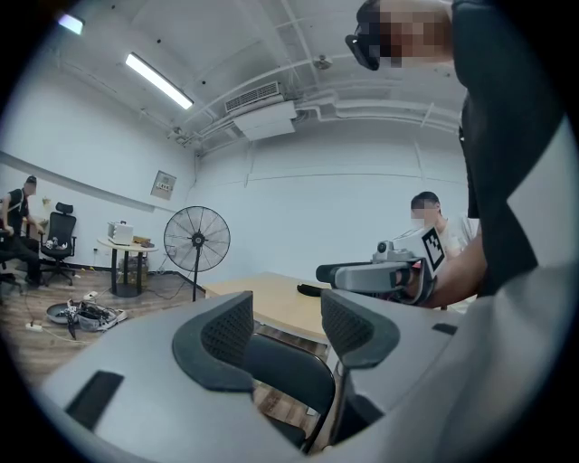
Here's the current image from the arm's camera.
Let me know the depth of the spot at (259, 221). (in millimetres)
2106 millimetres or so.
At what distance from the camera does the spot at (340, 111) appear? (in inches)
It's 54.5 inches away.
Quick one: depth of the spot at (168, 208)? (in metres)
Roughly 2.585 metres from the viewpoint.
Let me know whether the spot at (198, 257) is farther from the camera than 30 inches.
yes
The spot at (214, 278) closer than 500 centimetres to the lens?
yes
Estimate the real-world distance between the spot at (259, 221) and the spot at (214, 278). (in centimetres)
It comes to 138.8 centimetres.
